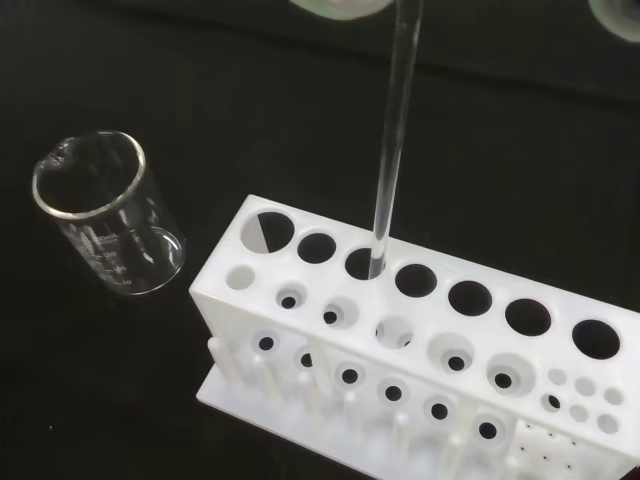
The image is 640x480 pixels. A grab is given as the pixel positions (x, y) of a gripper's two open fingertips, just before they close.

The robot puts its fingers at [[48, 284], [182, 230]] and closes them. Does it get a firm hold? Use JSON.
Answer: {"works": false, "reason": "slips"}

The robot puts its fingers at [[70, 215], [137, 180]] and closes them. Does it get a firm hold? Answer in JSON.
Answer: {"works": false, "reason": "too_narrow"}

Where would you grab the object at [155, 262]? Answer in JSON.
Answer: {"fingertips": [[37, 231], [167, 165]]}

